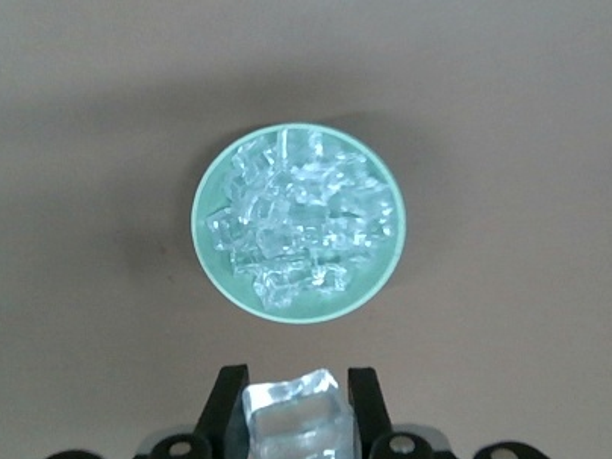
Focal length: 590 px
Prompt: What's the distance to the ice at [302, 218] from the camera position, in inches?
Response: about 15.0 inches

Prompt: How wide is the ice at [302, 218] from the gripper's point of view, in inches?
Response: about 4.5 inches

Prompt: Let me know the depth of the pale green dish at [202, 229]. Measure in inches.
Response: about 14.6 inches

